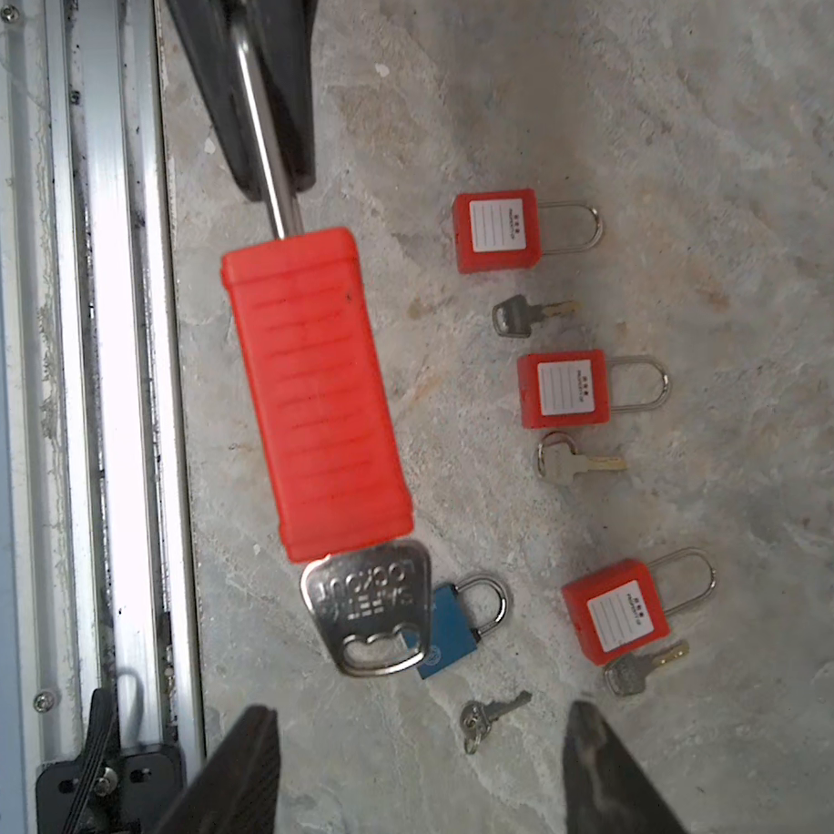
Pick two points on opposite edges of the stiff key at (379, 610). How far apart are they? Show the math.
True size ≈ 2.0 cm
Edge pixels: (315, 625), (433, 598)
Size in the image = √((433 − 315)² + (625 − 598)²) = 121 px
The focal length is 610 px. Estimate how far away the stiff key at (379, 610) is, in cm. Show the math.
Depth = focal length × true size / size in the image = 610 × 2.0 / 121 = 10.1 cm
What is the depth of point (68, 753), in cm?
32.4
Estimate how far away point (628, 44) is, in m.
0.383
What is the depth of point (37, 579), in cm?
33.1
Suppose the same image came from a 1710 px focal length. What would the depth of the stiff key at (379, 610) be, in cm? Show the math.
Depth = focal length × true size / size in the image = 1710 × 2.0 / 121 = 28.3 cm
